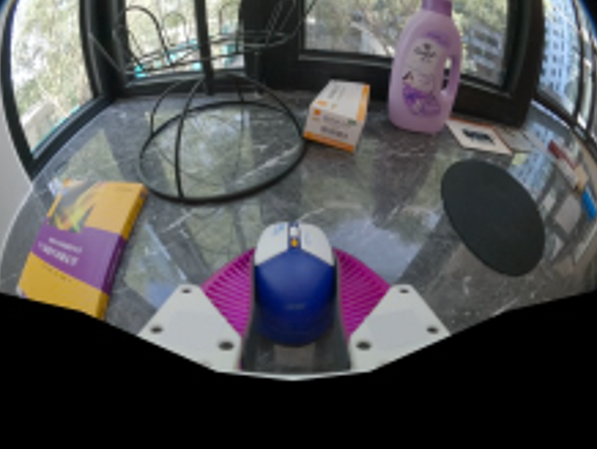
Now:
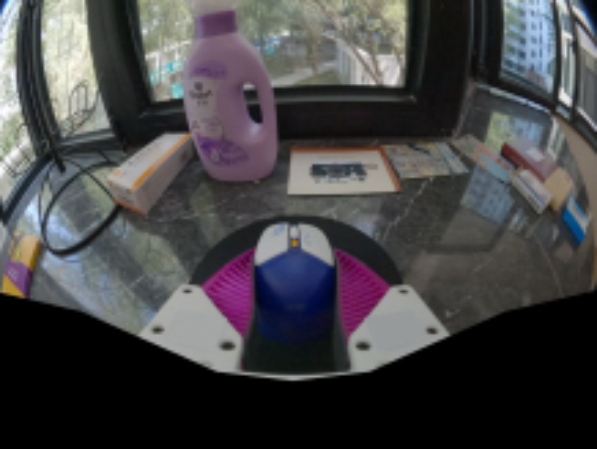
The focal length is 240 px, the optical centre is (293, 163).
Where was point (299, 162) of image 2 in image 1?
[454, 126]
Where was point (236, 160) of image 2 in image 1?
[431, 113]
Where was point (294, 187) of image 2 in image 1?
[463, 142]
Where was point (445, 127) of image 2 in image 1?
[519, 121]
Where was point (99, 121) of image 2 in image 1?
[217, 60]
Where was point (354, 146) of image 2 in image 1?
[476, 122]
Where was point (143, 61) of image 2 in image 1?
[305, 7]
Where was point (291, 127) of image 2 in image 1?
hidden
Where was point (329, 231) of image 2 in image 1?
[496, 171]
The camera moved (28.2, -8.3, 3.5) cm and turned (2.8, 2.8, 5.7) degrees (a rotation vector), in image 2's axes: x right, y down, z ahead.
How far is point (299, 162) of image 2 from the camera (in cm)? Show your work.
Same point in image 1: (454, 126)
Lens distortion: too large to triangulate
Depth ≈ 38.4 cm
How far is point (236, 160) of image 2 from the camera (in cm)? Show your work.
Same point in image 1: (431, 113)
Lens distortion: too large to triangulate
Depth ≈ 32.5 cm
